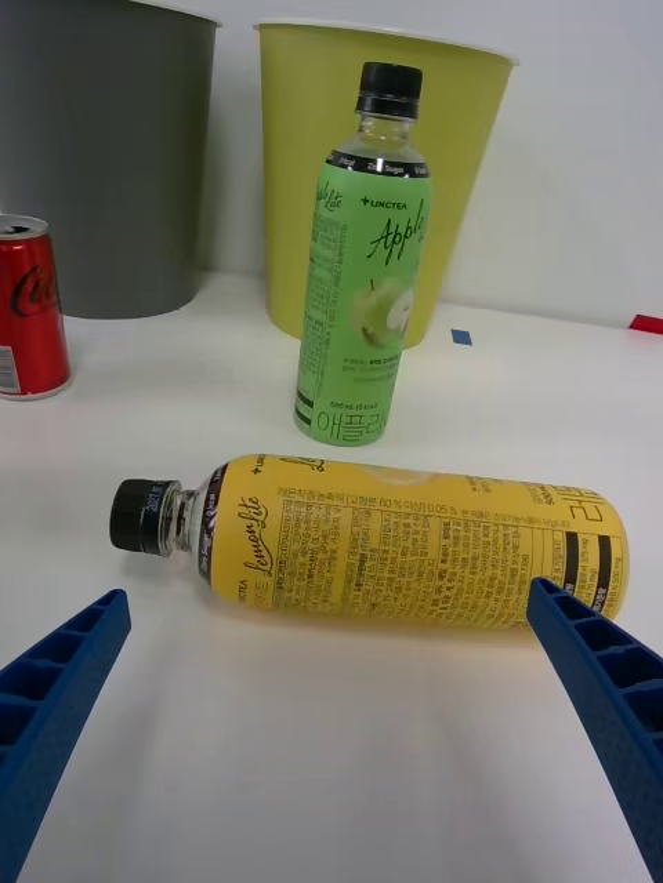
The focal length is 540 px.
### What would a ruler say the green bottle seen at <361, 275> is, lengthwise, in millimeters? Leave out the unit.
205

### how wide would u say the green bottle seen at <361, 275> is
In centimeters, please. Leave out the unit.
6.1

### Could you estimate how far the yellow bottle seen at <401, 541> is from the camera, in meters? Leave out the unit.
0.204

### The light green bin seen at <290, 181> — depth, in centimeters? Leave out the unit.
41.9

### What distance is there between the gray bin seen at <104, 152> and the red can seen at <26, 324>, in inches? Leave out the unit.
6.7

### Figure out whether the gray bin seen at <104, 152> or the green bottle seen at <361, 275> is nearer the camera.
green bottle

